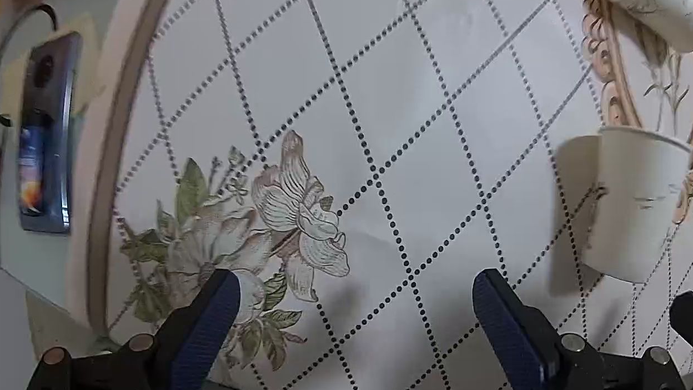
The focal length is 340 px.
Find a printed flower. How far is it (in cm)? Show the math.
Position in the image: (291, 203)
Endpoints: (271, 229), (330, 204)
Apparent span = sqrt((330 - 271)^2 + (229 - 204)^2) = 64 px
Real span: about 3.7 cm
Distance from the camera = focal length * real span / apparent span = 340 * 3.7 / 64 = 19.7 cm
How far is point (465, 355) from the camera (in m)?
0.189
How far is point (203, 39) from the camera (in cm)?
18.8
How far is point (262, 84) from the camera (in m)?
0.188
